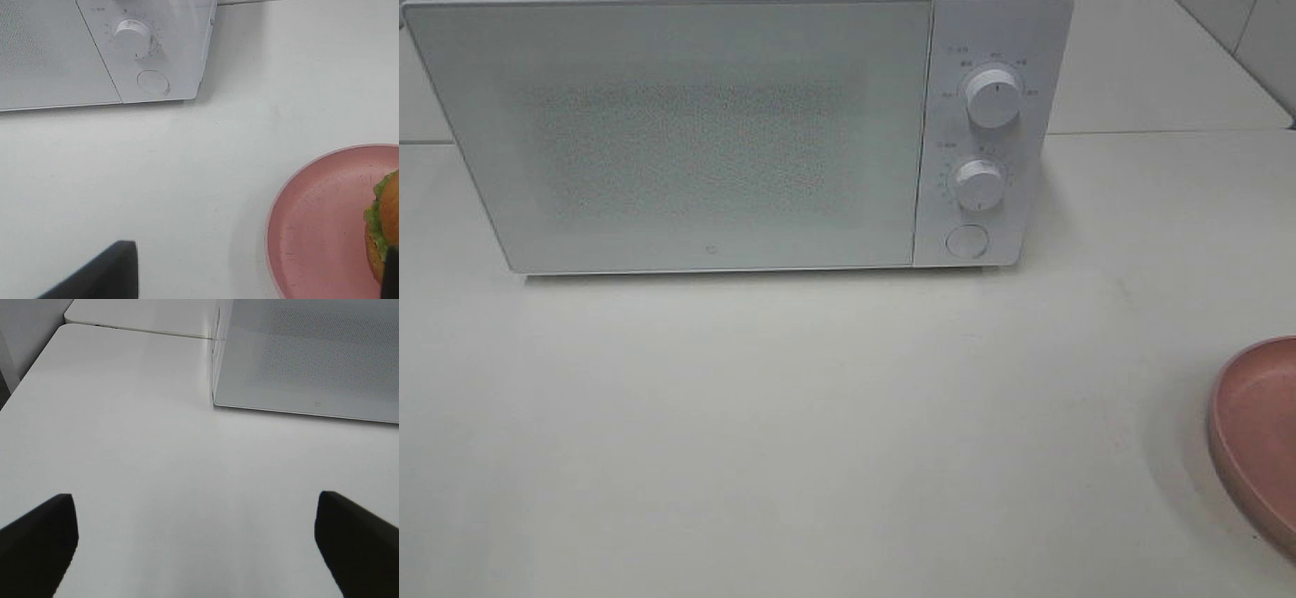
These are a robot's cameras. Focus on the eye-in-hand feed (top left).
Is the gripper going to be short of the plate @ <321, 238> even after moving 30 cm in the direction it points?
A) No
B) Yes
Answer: A
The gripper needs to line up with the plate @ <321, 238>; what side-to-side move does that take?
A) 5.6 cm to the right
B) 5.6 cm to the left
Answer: A
